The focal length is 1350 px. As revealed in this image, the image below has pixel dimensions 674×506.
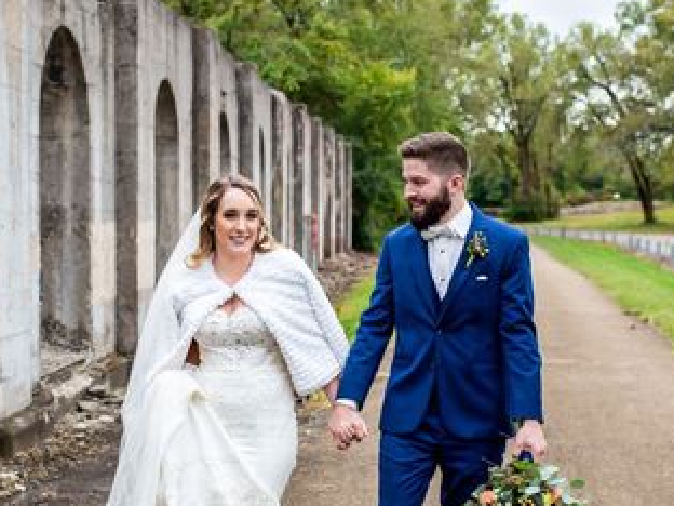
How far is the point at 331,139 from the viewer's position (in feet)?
137

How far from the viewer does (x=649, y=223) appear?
76016 mm

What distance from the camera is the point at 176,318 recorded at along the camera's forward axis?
5348 millimetres

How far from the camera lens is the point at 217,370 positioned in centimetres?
526

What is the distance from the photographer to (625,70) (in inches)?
2711

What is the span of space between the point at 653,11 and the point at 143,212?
190 feet

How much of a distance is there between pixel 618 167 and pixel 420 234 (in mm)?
72662

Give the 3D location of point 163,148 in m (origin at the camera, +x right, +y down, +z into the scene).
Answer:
(-2.21, -1.33, 17.17)

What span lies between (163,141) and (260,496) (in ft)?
40.8

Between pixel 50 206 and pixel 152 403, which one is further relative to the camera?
pixel 50 206

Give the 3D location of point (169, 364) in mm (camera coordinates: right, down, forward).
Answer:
(-653, 434, 5239)

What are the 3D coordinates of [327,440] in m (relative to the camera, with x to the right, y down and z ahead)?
(-0.08, 1.47, 10.64)

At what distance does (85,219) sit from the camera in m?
13.4

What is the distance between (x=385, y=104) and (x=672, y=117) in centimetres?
2508

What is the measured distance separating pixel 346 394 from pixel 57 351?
337 inches

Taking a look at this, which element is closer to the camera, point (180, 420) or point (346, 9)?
point (180, 420)

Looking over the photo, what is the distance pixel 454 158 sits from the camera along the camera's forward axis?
5.08m

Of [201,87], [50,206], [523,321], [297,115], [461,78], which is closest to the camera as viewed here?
[523,321]

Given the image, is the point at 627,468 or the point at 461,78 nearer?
the point at 627,468

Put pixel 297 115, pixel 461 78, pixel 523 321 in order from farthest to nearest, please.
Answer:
pixel 461 78 → pixel 297 115 → pixel 523 321

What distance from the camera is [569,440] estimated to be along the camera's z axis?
34.8 ft

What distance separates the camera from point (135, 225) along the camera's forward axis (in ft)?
48.5

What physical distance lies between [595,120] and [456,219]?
7076 cm
